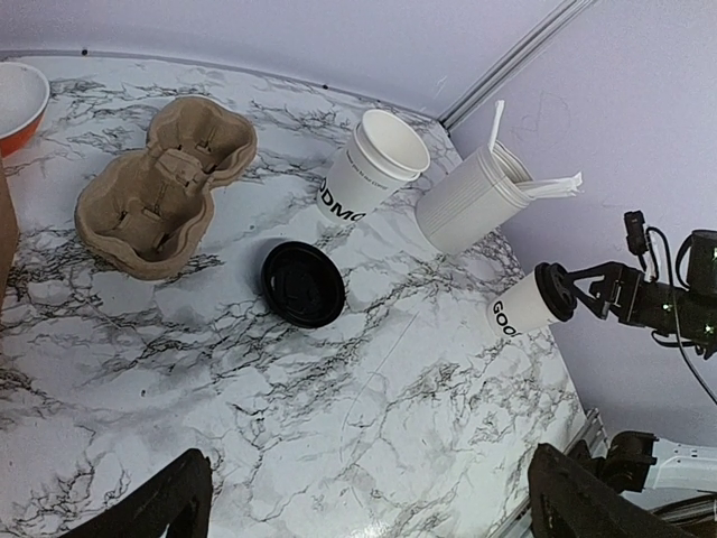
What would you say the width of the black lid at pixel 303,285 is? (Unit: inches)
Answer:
3.5
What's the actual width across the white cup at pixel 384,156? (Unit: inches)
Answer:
2.9
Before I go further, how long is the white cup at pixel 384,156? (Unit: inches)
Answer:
5.4
